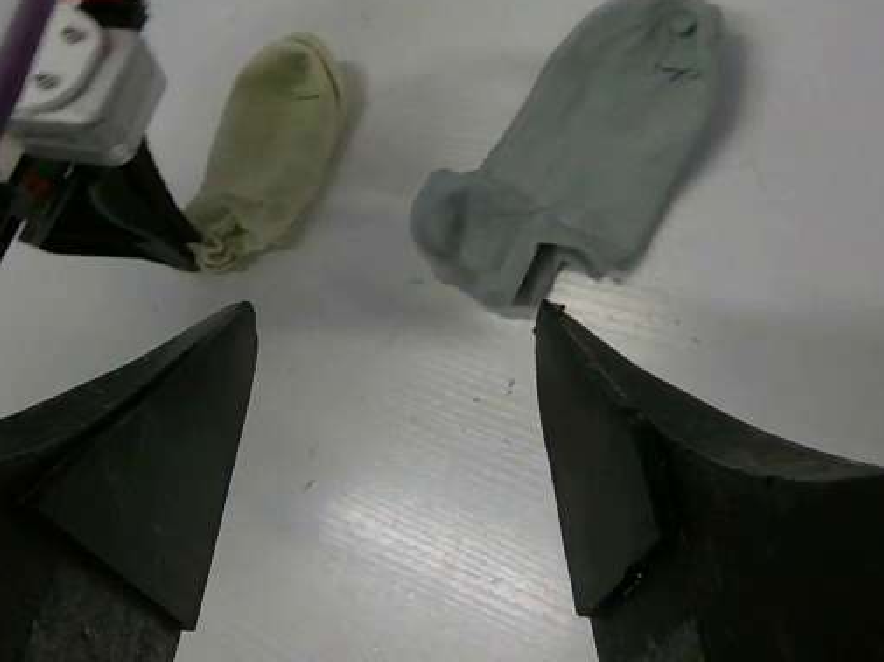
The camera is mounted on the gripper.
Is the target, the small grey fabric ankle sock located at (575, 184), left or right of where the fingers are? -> Right, I think.
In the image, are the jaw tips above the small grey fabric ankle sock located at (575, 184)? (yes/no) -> No.
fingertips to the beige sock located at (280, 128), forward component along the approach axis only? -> Looks like 20.6 cm.
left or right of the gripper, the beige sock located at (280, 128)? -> Left, that's it.
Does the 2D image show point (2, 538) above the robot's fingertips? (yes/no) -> No.
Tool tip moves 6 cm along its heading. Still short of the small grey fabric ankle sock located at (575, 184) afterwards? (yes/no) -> yes
